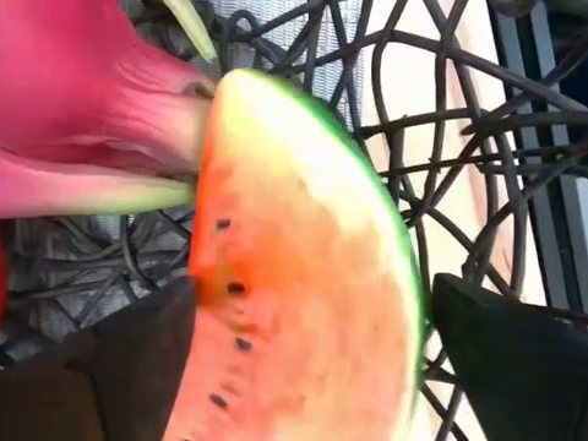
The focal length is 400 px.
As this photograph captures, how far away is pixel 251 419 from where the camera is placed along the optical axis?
105 millimetres

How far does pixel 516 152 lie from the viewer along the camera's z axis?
0.172m

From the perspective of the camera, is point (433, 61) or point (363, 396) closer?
point (363, 396)

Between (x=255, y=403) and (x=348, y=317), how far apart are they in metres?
0.036

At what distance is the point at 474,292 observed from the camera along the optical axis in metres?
0.093

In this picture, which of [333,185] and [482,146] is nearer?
[333,185]

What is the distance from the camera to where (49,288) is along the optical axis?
0.523ft

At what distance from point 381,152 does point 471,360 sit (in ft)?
0.320

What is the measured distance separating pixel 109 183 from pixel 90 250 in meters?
0.079

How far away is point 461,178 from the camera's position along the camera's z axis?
17.2 cm

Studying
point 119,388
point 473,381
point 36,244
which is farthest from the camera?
point 36,244

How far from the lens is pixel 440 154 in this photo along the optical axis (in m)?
0.169

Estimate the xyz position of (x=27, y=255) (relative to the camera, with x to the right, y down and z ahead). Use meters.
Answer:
(-0.110, 0.014, 0.158)

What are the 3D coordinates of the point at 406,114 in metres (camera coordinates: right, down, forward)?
(0.046, -0.043, 0.165)

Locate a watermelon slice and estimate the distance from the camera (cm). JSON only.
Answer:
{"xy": [303, 270], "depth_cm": 9.6}

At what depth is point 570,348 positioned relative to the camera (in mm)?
66

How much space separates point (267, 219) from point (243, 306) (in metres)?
0.024

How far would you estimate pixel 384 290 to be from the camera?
0.093 m
